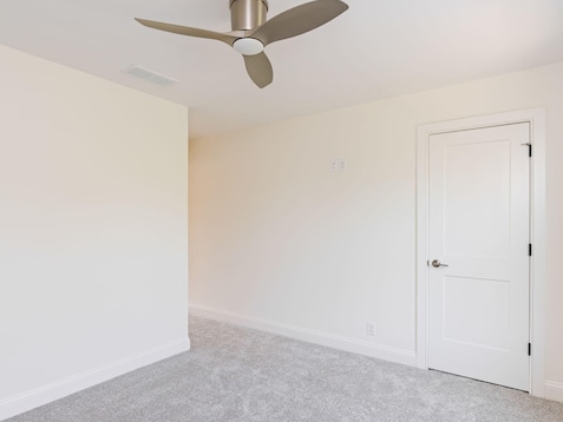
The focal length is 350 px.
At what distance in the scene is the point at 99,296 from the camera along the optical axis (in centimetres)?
279

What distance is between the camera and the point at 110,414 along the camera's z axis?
7.43ft

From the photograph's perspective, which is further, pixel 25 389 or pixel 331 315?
pixel 331 315

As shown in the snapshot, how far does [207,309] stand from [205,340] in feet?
2.89

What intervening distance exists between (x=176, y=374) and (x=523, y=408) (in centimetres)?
257

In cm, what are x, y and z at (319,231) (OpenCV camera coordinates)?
(39, 22, 367)

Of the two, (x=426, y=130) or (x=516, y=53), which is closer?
(x=516, y=53)

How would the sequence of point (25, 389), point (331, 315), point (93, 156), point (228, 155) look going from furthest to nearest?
point (228, 155), point (331, 315), point (93, 156), point (25, 389)

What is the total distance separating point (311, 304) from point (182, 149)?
2089 mm

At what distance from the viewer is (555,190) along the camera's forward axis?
253cm

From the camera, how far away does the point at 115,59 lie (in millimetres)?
2495

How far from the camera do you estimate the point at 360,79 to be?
2822mm

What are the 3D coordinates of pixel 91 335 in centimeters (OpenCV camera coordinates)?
(-151, 99, 271)

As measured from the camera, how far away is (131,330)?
2992 mm

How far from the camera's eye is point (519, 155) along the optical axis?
105 inches

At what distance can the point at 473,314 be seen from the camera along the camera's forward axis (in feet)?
9.32

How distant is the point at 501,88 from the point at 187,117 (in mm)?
2750

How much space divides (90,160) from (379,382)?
2893 millimetres

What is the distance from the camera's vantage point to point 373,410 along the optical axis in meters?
2.35

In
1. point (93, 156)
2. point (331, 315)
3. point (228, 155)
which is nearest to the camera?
point (93, 156)

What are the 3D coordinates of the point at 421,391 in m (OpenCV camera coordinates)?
(1.05, 1.36, 2.62)

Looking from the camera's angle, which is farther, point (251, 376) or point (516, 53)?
point (251, 376)

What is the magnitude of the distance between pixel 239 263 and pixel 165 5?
9.77 feet
